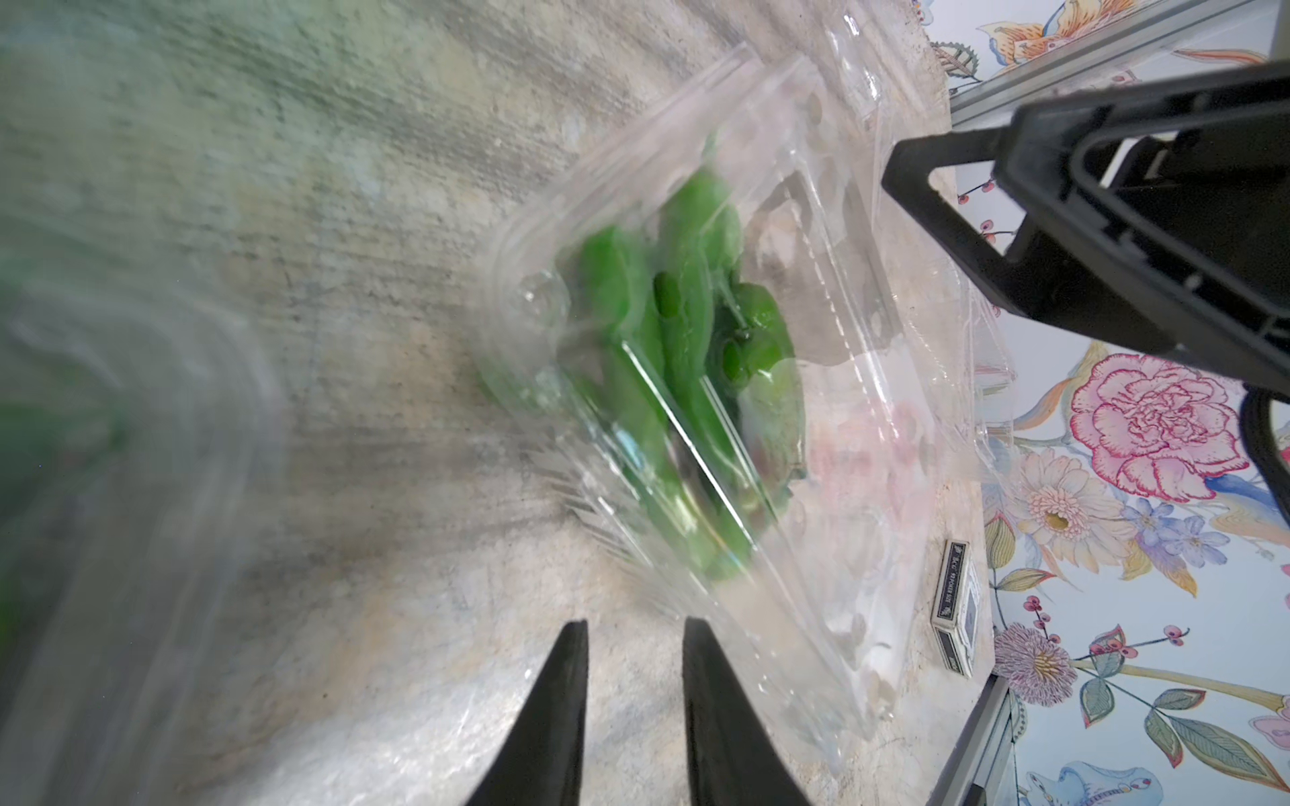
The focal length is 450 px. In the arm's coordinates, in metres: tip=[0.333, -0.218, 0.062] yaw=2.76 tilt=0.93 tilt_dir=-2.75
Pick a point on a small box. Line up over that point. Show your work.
Small box: at (956, 606)
Going straight down, the gripper lands at: (515, 594)
Error right in the picture ≈ 0.414 m
Error up in the picture ≈ -0.083 m
Picture right, in the arm's axes = (cos(yaw), sin(yaw)) = (cos(2.76), sin(2.76)) = (-0.928, 0.372)
Picture up, in the arm's axes = (-sin(yaw), cos(yaw)) = (-0.372, -0.928)
Move = error right × picture right + error up × picture up = 0.414 × (-0.928, 0.372) + (-0.083) × (-0.372, -0.928) = (-0.353, 0.231) m
Target = tip + move = (0.333, -0.218) + (-0.353, 0.231) = (-0.020, 0.013) m
Length of the move = √((-0.353)² + 0.231²) = 0.422 m
Lined up to begin with (within 0.02 m)? 0.422 ≥ 0.02, so no
